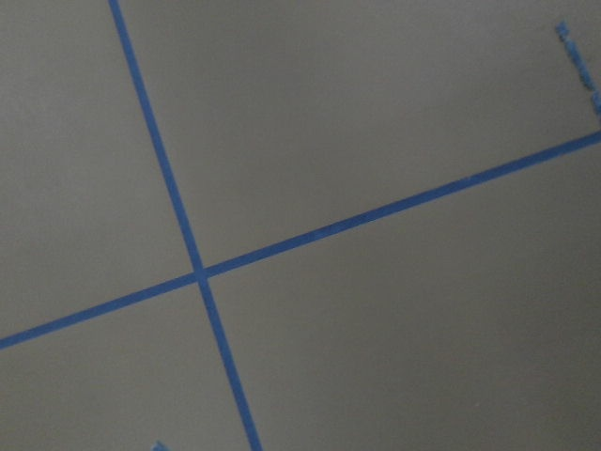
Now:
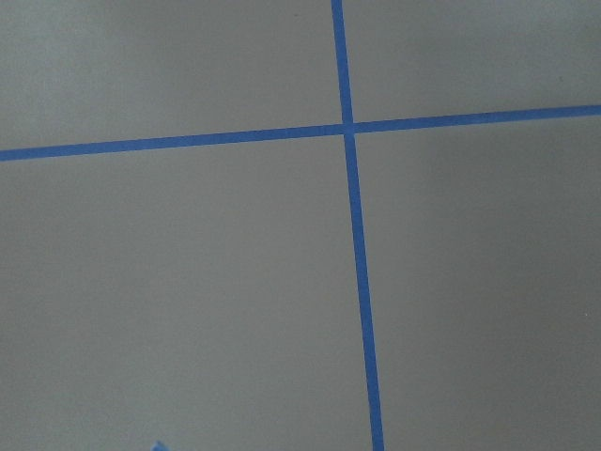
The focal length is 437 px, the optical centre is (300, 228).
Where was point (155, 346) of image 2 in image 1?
out of view
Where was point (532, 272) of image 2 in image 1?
[386, 403]
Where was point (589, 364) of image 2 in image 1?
out of view
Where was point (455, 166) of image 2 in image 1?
[287, 320]
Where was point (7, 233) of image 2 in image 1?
out of view
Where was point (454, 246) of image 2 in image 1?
[305, 398]
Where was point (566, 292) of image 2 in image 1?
[425, 415]
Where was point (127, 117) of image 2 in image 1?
out of view
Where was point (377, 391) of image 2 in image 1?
out of view
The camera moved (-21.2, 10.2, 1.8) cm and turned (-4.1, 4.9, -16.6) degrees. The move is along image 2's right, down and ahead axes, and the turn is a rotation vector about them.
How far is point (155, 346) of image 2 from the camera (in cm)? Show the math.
In image 1: out of view, so can't triangulate
Depth by eye ≈ 39.1 cm
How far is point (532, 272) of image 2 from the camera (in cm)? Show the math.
In image 1: (386, 403)
Lens distortion: small
Corrected for the turn = (386, 403) rotated by (4.1, -4.9, 16.6) degrees = (299, 378)
Disparity in x = 299 − 532 = -233 px
Pixels from centre = 299 − 300 = -1 px
Depth = (focal length × move right − pixels from centre × move ahead) / disparity = (437 × (-21.2) − (-1) × 1.8) / (-233) = (-9264.4 − (-1.8)) / (-233) = -9262.6 / (-233) = 39.8 cm
